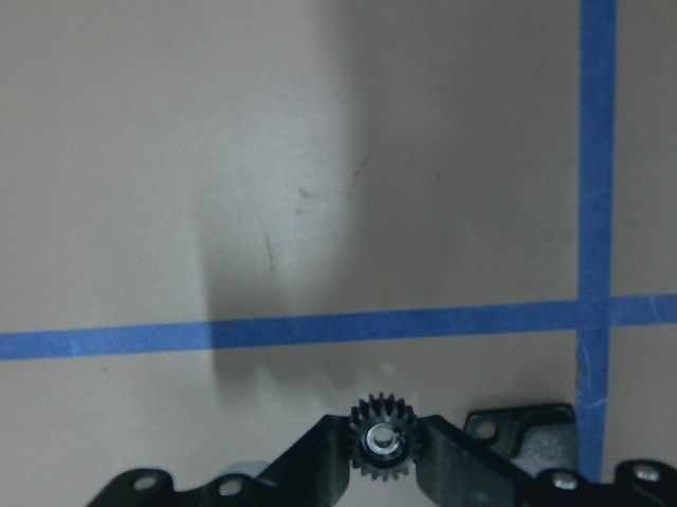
(1) Let me check the distance from the surface at (x=627, y=222) to the surface at (x=90, y=269). Use a full sentence.
Solution: A straight line from the surface at (x=627, y=222) to the surface at (x=90, y=269) would be 170 mm long.
(2) I need to know: is the surface at (x=595, y=401) nearer the camera than the surface at (x=132, y=23) is? Return a boolean.
Solution: False
(3) Of the two, the surface at (x=222, y=467) and the surface at (x=627, y=222), which one is farther back? Use a full sentence.
Solution: Between the surface at (x=222, y=467) and the surface at (x=627, y=222), the more distant from the lens is the surface at (x=222, y=467).
(4) Which of the surface at (x=352, y=90) and the surface at (x=258, y=391) is the camera farther from? Use a full sentence.
Solution: Of the surface at (x=352, y=90) and the surface at (x=258, y=391), the one with the larger depth is the surface at (x=258, y=391).
(5) Let me know the depth of the surface at (x=90, y=269). Use a full sentence.
Solution: The camera sees the surface at (x=90, y=269) at a depth of 160 mm.
